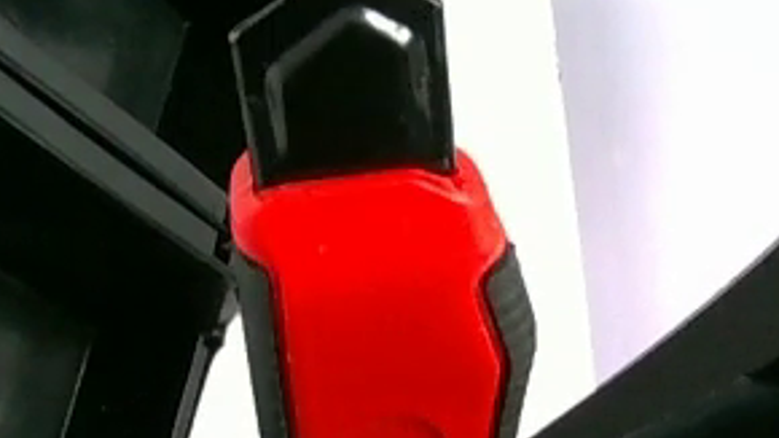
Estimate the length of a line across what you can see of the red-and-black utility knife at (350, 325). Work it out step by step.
Physical size ≈ 3.0 cm
Endpoints: (249, 341), (525, 300)
Apparent size = sqrt((525 - 249)^2 + (341 - 300)^2) = 279 px
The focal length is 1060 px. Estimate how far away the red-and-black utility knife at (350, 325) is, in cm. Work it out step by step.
Distance = focal length * physical size / apparent size = 1060 * 3.0 / 279 = 11.4 cm
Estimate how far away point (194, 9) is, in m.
0.379
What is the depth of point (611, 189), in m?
0.770
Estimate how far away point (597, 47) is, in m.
0.747
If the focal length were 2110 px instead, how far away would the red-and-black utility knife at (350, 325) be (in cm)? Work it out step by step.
Distance = focal length * physical size / apparent size = 2110 * 3.0 / 279 = 22.7 cm
